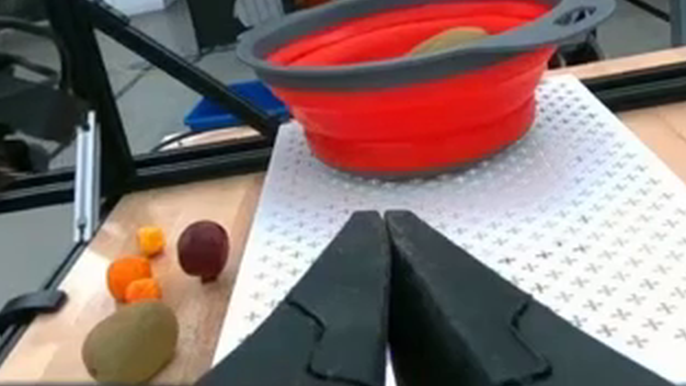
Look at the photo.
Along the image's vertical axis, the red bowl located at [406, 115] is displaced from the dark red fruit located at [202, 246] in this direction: up.
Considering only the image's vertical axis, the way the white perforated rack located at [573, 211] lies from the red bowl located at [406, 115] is down.
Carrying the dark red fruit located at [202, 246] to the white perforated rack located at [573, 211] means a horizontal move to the right in the frame.
